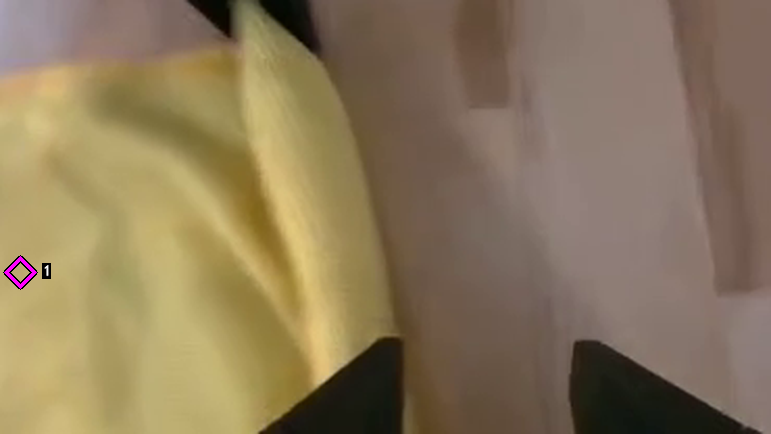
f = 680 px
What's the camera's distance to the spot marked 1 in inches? 8 in
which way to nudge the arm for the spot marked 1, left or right Left
